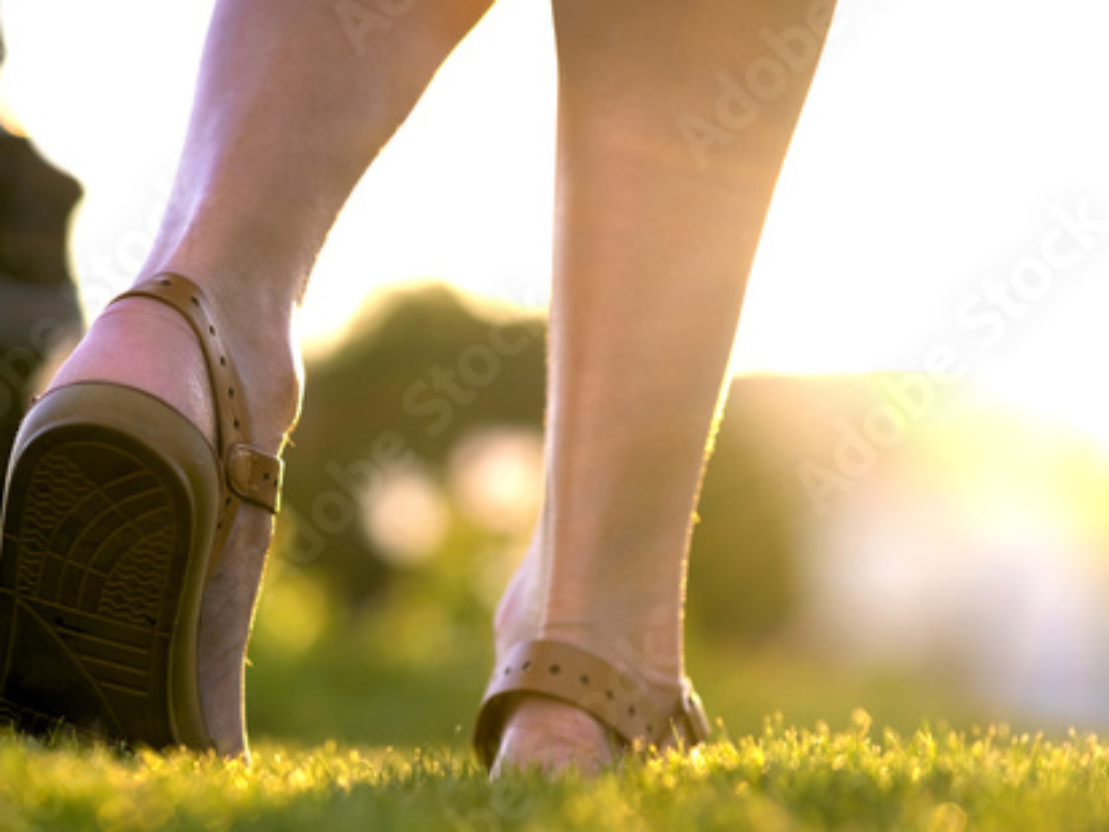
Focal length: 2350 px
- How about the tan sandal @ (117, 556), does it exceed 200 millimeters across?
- no
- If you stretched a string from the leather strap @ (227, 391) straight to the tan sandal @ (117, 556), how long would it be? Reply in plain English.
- The estimated distance from the tan sandal @ (117, 556) to the leather strap @ (227, 391) is 77 millimeters.
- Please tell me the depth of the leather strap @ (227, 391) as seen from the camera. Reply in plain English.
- Looking through the camera, the leather strap @ (227, 391) is about 881 millimeters away.
